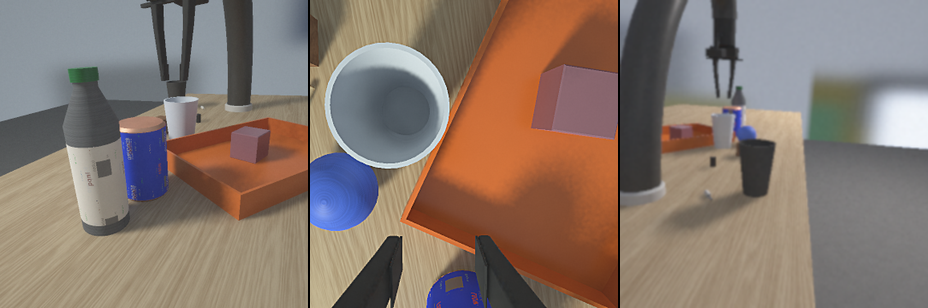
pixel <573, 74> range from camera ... 22.3 cm.
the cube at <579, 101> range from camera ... 22.6 cm.
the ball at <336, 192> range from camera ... 20.6 cm.
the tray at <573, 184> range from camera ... 28.9 cm.
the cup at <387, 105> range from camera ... 26.0 cm.
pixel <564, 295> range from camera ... 30.7 cm.
